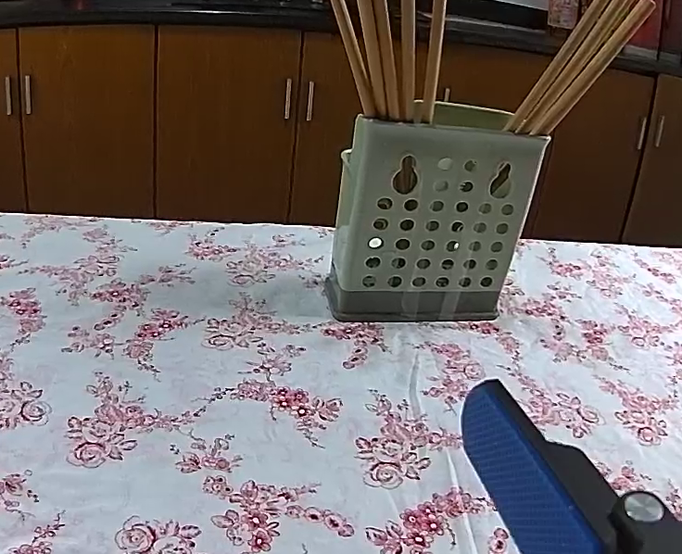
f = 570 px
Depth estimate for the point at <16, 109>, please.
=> 130.4 cm.
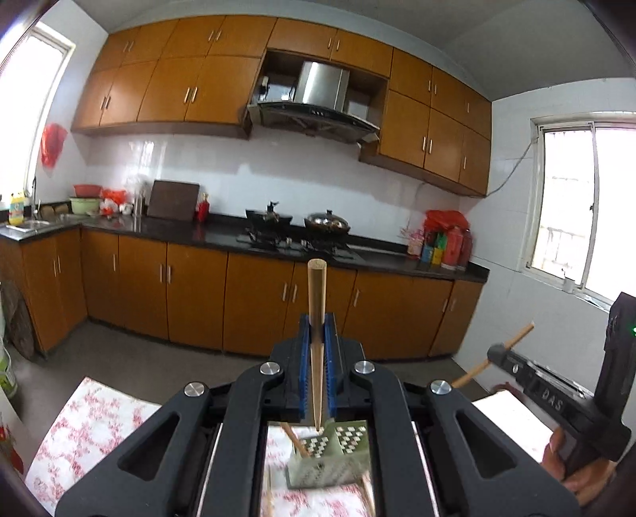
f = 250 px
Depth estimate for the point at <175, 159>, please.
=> 159.8 cm.
